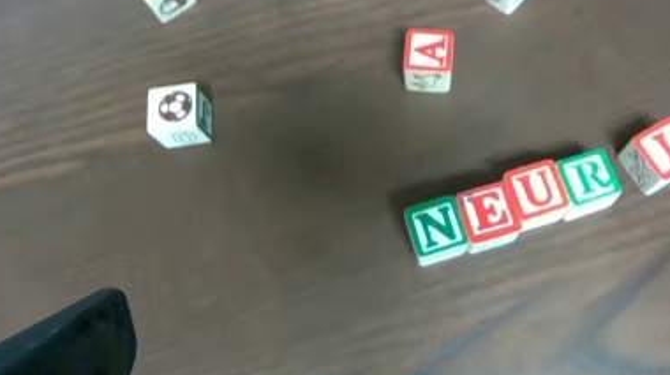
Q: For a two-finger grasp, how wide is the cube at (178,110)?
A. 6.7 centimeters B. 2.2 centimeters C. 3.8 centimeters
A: C
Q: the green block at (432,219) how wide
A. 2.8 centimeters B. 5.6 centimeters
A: A
